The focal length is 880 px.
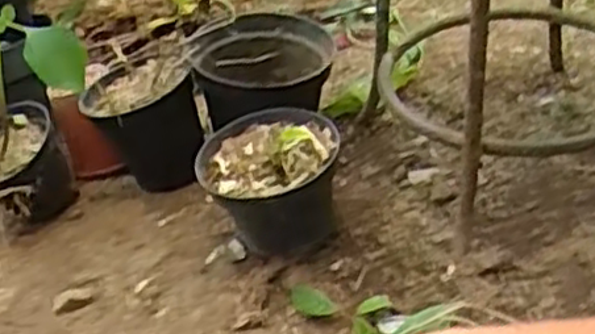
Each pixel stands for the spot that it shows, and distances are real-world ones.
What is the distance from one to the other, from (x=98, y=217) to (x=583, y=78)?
2.073 ft

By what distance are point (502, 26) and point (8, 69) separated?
670 mm

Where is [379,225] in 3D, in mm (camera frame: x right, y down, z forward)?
(87, 62, 935)

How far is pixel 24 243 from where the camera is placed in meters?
1.03

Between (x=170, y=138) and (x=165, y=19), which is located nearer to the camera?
(x=170, y=138)

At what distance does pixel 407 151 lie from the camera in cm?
103.8

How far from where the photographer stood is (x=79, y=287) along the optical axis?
0.93 meters

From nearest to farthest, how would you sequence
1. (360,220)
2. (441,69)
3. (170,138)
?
(360,220), (170,138), (441,69)

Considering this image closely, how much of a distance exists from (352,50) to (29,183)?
0.49 metres

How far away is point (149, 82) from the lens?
1.03m

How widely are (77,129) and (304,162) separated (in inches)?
13.09

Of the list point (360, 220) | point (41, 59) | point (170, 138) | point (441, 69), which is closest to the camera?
point (41, 59)

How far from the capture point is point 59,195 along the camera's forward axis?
3.495 feet

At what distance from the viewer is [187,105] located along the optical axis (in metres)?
1.02

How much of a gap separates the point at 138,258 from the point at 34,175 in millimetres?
166

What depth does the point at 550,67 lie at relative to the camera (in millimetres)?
1155

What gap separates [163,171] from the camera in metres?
1.09

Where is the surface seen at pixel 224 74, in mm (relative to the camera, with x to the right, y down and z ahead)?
(-90, -115, 1082)

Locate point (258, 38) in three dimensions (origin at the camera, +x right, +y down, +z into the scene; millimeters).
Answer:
(-49, -160, 1095)

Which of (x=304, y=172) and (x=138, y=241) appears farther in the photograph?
(x=138, y=241)

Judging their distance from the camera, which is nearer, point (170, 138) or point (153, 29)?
point (170, 138)

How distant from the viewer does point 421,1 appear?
4.619 ft

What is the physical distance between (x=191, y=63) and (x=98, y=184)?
19.5 cm
